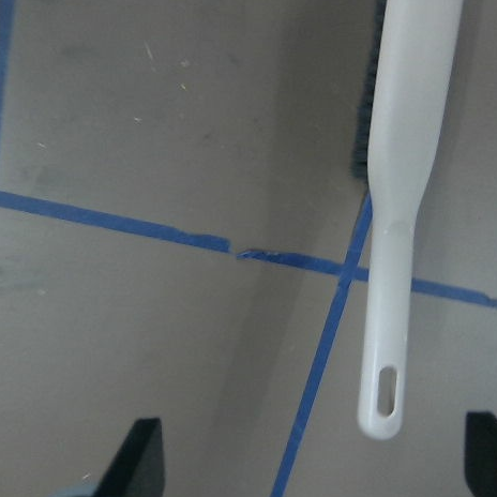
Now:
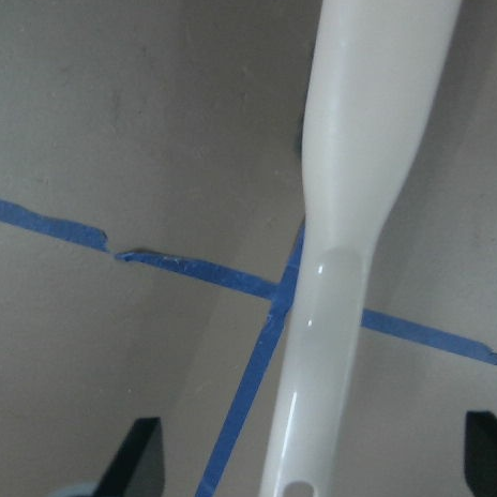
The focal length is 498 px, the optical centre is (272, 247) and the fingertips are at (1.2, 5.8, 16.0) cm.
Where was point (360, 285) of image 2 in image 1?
[410, 245]
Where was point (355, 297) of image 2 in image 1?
[409, 252]
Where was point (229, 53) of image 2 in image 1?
[306, 117]
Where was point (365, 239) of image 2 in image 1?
[411, 215]
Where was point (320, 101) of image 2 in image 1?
[378, 133]
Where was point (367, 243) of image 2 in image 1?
[412, 218]
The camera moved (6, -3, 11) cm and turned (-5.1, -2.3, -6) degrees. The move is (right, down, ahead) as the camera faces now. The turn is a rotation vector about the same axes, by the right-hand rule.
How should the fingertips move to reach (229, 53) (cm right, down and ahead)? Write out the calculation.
Match in image 1: (306, 117)
Lens distortion: small
Without the rotation = (306, 117) rotated by (5.1, 2.3, 6) degrees = (344, 73)
Shift in x = 344 - 229 = 115 px
Pixels from centre = 344 - 272 = 72 px
Depth = (focal length · move right - pixels from centre · move ahead) / shift = (498 · 6 - 72 · 11) / 115 = (2988 - 792) / 115 = 2196 / 115 = 19.1 cm
Right of the camera = (x - centre x) · depth / focal length = (229 - 272) · 19.1 / 498 = -1.6 cm
Down from the camera = (y - centre y) · depth / focal length = (53 - 247) · 19.1 / 498 = -7.4 cm
From the fingertips = (right, down, depth) - fingertips = (-1.6, -7.4, 19.1) - (1.2, 5.8, 16.0) = (-2.8, -13.2, 3.1) cm
Between the fingers? no
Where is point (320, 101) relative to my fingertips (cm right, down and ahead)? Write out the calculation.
Match in image 1: (378, 133)
Lens distortion: small
Without the rotation = (378, 133) rotated by (5.1, 2.3, 6) degrees = (416, 97)
Shift in x = 416 - 320 = 96 px
Pixels from centre = 416 - 272 = 144 px
Depth = (focal length · move right - pixels from centre · move ahead) / shift = (498 · 6 - 144 · 11) / 96 = (2988 - 1584) / 96 = 1404 / 96 = 14.6 cm
Right of the camera = (x - centre x) · depth / focal length = (320 - 272) · 14.6 / 498 = 1.4 cm
Down from the camera = (y - centre y) · depth / focal length = (101 - 247) · 14.6 / 498 = -4.3 cm
From the fingertips = (right, down, depth) - fingertips = (1.4, -4.3, 14.6) - (1.2, 5.8, 16.0) = (0.2, -10.1, -1.4) cm
Between the fingers? no
